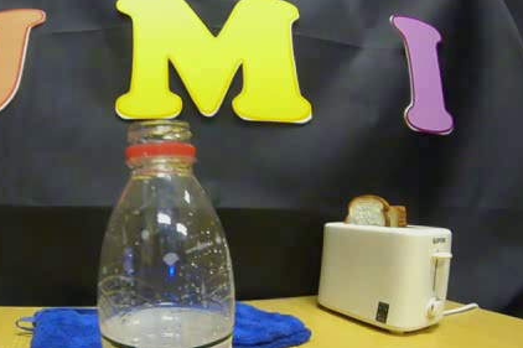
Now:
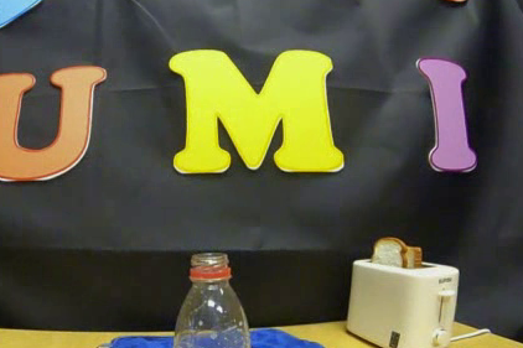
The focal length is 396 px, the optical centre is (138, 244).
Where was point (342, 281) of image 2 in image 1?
[311, 248]
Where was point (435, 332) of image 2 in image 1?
[430, 302]
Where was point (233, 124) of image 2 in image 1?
[186, 67]
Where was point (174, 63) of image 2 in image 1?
[122, 4]
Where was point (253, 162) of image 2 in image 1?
[208, 108]
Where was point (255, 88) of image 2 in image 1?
[213, 31]
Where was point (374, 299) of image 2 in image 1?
[354, 264]
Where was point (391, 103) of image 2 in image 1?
[362, 58]
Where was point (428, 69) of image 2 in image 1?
[402, 27]
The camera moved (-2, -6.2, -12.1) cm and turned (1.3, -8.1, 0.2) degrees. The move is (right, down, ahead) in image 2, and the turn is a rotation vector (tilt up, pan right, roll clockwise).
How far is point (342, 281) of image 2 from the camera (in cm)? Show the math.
Same point in image 1: (311, 248)
Lens distortion: too large to triangulate
Depth ≈ 72.7 cm
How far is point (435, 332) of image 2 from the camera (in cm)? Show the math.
Same point in image 1: (430, 302)
Lens distortion: too large to triangulate
Depth ≈ 49.3 cm
